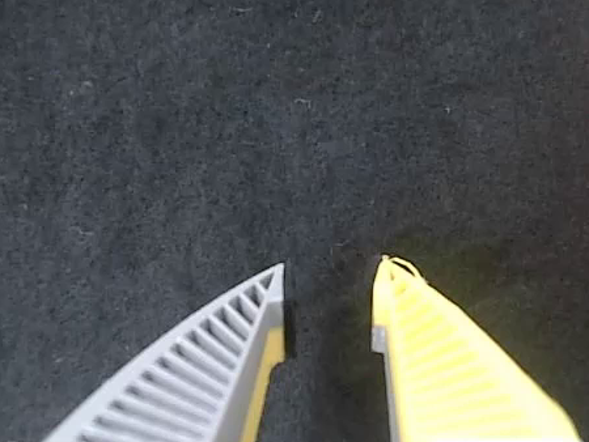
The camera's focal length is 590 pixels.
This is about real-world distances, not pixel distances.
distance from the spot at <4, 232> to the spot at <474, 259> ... 11.3 cm
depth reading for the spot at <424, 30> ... 13.4 cm
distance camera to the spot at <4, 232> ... 15.0 cm
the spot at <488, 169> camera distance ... 13.1 cm
